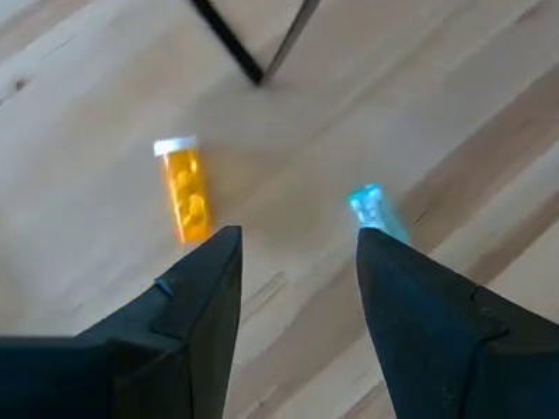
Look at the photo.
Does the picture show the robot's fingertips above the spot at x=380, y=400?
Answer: Yes.
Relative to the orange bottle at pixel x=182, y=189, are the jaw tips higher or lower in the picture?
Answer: In the picture, the jaw tips appear lower than the orange bottle at pixel x=182, y=189.
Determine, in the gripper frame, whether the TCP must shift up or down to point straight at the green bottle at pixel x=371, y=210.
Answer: The gripper should go down.
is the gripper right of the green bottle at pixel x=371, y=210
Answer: No.
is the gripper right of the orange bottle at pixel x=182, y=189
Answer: Yes.
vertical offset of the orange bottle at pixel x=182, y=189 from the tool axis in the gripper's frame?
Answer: Go 5.1 centimetres down.
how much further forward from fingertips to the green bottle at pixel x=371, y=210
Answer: Around 17.5 centimetres forward.
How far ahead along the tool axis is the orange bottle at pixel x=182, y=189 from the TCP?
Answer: 16.2 centimetres in the pointing direction.
